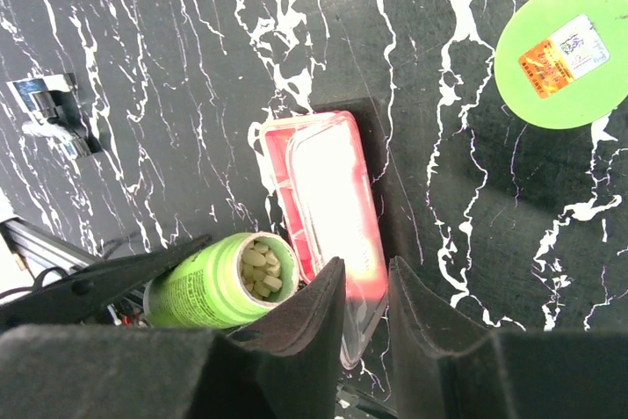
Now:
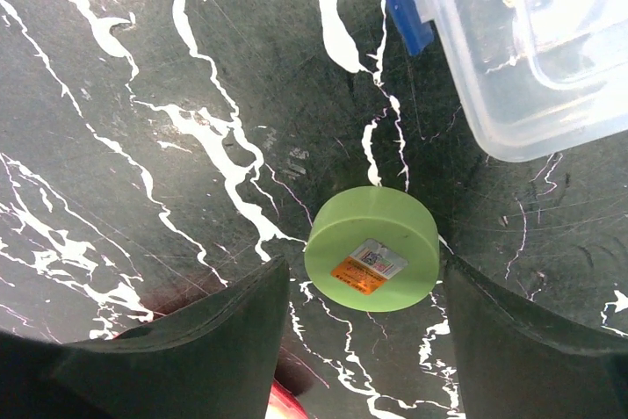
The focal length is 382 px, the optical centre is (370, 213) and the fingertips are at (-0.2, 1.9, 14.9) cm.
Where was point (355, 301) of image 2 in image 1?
[525, 105]
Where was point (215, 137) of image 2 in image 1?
out of view
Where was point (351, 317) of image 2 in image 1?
[492, 166]
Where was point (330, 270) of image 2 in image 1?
[520, 56]
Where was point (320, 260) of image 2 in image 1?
[516, 38]
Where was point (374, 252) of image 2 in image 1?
[578, 35]
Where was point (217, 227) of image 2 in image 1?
[420, 16]
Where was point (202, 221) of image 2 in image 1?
[410, 5]
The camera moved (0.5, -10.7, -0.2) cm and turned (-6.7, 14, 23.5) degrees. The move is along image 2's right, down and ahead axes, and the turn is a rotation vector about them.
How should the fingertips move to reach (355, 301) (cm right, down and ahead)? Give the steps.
In image 1: (525, 105)
Lens distortion: small
Corrected for the turn = (525, 105) rotated by (6.7, -14, -23.5) degrees = (368, 28)
Parallax in y = 28 - 301 = -273 px
Pixels from centre = 28 - 213 = -185 px
Depth = (focal length × move down - pixels from centre × move ahead) / parallax = (382 × (-10.7) - (-185) × (-0.2)) / (-273) = (-4087.4 - 37) / (-273) = -4124.4 / (-273) = 15.1 cm
Right of the camera = (x - centre x) × depth / focal length = (355 - 370) × 15.1 / 382 = -0.6 cm
Down from the camera = (y - centre y) × depth / focal length = (301 - 213) × 15.1 / 382 = 3.5 cm
From the fingertips = (right, down, depth) - fingertips = (-0.6, 3.5, 15.1) - (-0.2, 1.9, 14.9) = (-0.4, 1.6, 0.2) cm
Between the fingers? maybe
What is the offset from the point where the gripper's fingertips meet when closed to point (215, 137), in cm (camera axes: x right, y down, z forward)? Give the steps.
In image 1: out of view, so can't triangulate
Depth ≈ 13.0 cm
Right of the camera = (x - centre x) × depth / focal length = (215 - 370) × 13.0 / 382 = -5.3 cm
Down from the camera = (y - centre y) × depth / focal length = (137 - 213) × 13.0 / 382 = -2.6 cm
From the fingertips = (right, down, depth) - fingertips = (-5.3, -2.6, 13.0) - (-0.2, 1.9, 14.9) = (-5.1, -4.5, -1.9) cm
Between the fingers? no
